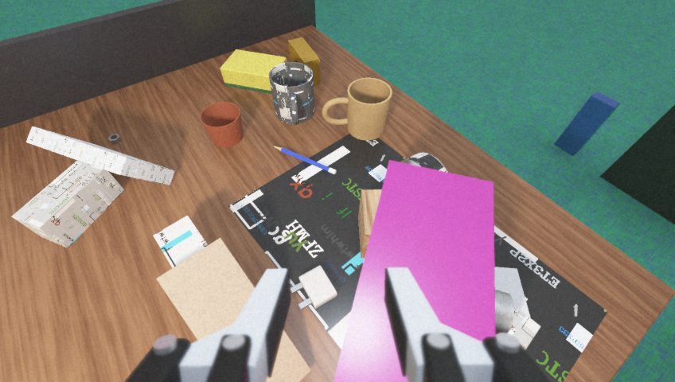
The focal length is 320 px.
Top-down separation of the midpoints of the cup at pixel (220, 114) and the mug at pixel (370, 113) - 9.4 inches
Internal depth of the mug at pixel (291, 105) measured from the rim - 2.9 inches
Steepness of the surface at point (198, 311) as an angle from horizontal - 27 degrees
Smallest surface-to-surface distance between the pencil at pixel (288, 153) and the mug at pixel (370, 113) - 2.9 inches
